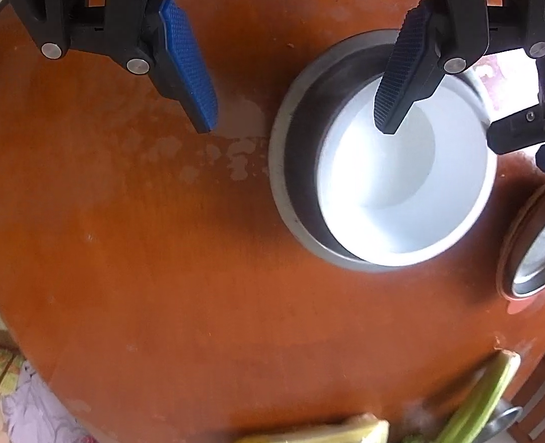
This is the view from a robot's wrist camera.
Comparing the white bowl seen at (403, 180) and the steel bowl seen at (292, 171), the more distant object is the white bowl.
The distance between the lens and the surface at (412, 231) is 17.7 centimeters.
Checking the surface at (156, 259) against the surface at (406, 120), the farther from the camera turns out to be the surface at (156, 259).
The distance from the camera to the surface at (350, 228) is 15.9 centimeters.
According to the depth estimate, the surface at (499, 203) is 22.6 centimeters from the camera.
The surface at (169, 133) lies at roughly 18.9 centimeters from the camera.
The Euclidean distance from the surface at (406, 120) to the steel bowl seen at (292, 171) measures 8.8 centimeters.
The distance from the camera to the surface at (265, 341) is 27.5 centimeters.
